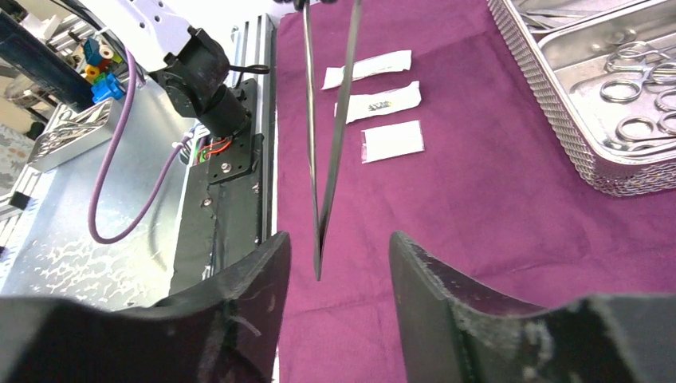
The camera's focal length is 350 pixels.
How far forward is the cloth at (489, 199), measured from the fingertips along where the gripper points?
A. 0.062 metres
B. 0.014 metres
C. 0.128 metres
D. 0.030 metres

C

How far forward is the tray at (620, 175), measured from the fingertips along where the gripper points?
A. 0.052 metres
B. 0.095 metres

B

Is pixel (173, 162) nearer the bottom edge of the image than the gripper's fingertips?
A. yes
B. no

B

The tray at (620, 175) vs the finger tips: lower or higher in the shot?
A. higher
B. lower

A

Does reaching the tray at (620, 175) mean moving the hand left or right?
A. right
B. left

A

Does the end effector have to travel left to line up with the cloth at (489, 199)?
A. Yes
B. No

B

